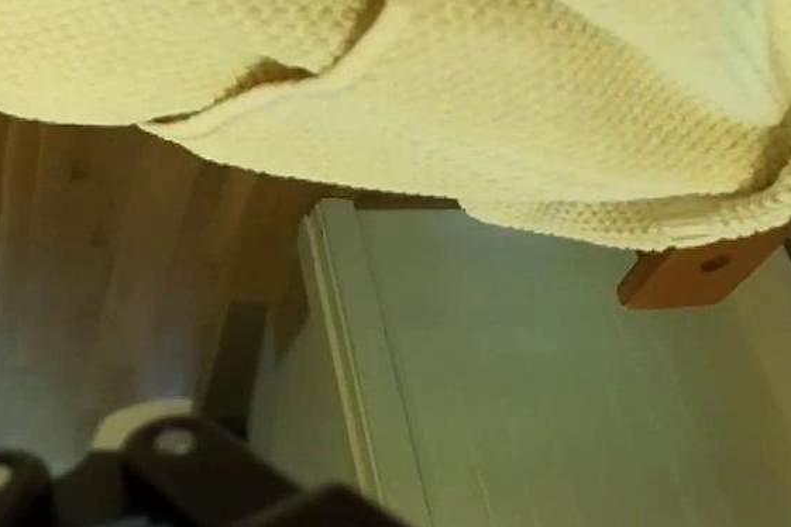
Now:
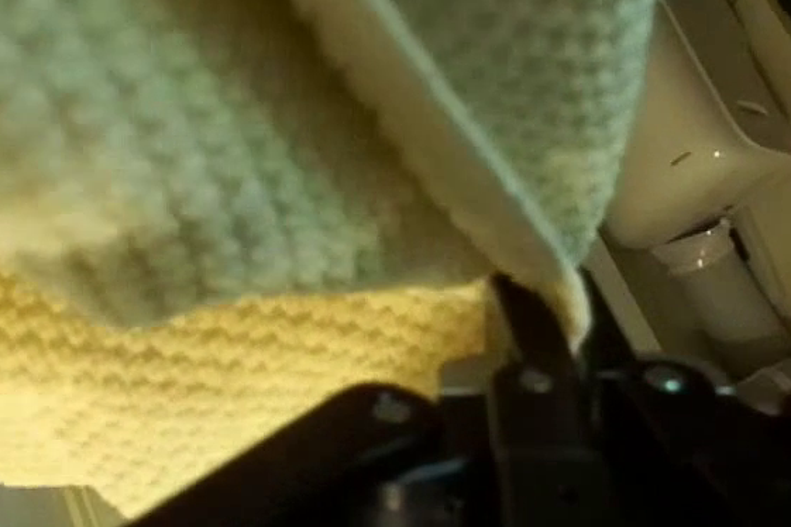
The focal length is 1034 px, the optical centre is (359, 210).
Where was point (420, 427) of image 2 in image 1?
on the gripper
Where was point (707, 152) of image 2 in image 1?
out of view
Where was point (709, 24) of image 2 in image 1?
out of view
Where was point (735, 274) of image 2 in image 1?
out of view
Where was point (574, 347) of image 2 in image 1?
on the gripper
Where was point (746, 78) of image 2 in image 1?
out of view
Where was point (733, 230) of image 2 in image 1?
out of view
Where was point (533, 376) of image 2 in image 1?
on the gripper
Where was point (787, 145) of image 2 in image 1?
out of view
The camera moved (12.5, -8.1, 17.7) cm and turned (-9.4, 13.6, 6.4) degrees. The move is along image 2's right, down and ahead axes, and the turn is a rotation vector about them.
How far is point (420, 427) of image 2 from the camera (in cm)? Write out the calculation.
Same point in image 1: it moves with the camera, so can't triangulate
Depth by eye ≈ 11.7 cm
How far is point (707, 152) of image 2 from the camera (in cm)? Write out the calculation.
Same point in image 1: out of view, so can't triangulate
Depth by eye ≈ 197.4 cm
